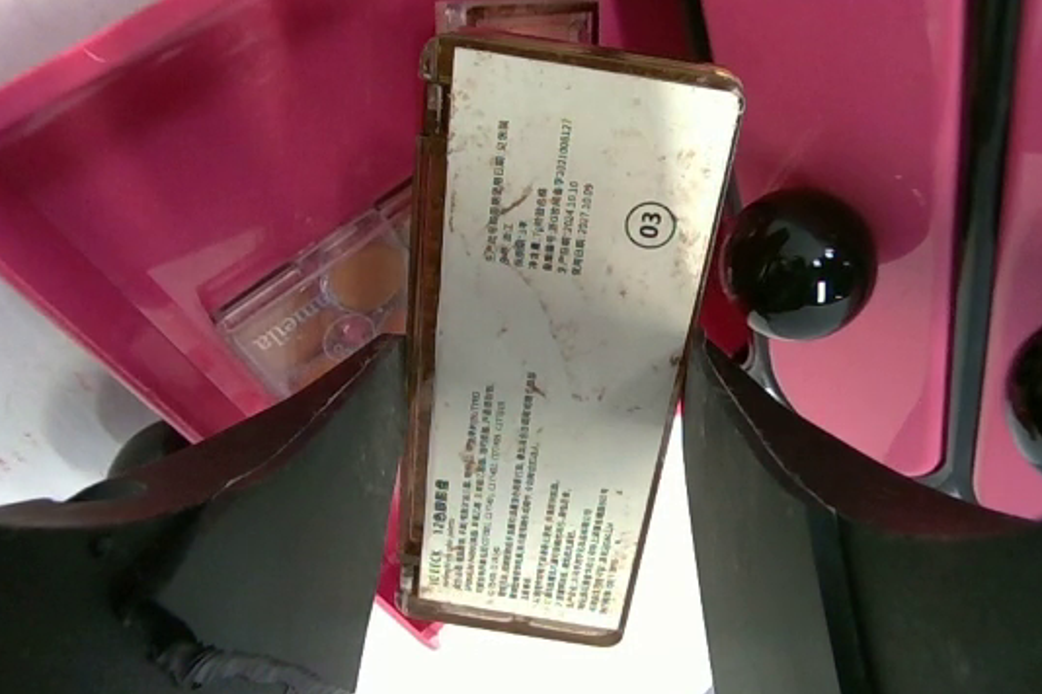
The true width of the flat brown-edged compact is 2.0 inches.
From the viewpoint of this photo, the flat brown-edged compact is 5.3 inches away.
